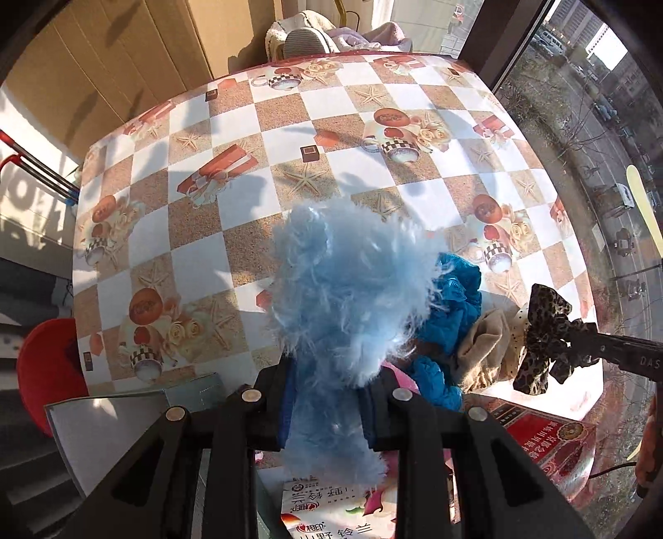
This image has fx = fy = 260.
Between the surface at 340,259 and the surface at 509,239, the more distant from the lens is the surface at 509,239.
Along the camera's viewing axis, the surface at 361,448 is 96 mm out.
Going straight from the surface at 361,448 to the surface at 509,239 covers 307 mm.
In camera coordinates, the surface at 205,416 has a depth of 69 mm.
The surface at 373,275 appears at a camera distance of 87 mm.
